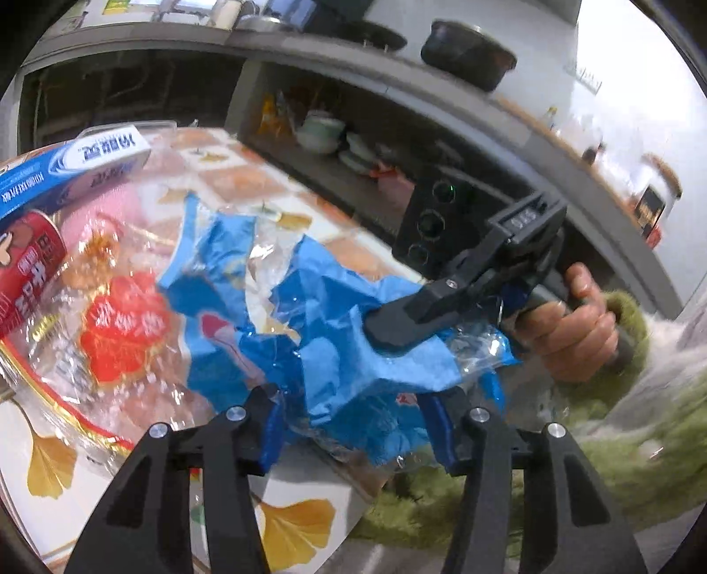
> quick q: the spot at (247, 452) farther from cam than the spot at (180, 405)?
No.
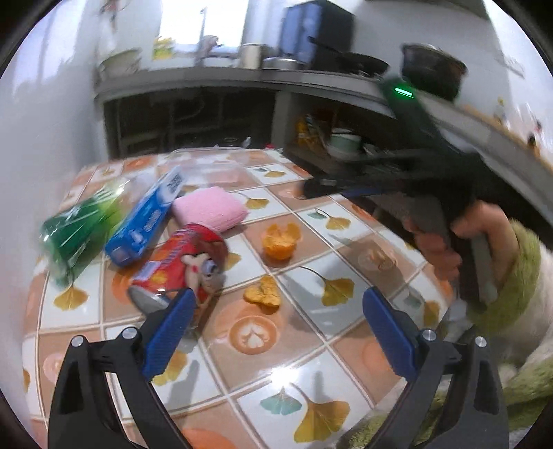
> quick q: the spot at (203, 401) farther from cam than the spot at (108, 292)?
No.
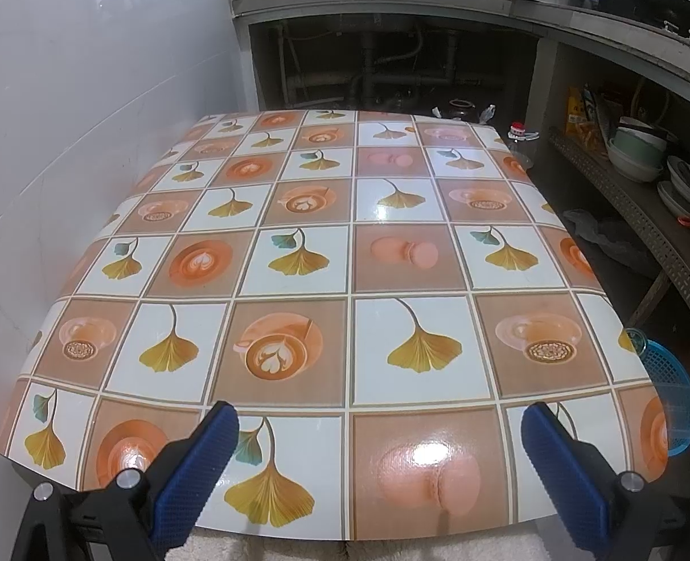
> quick q: the spot at (385, 431) farther from cam than the spot at (285, 206)?
No.
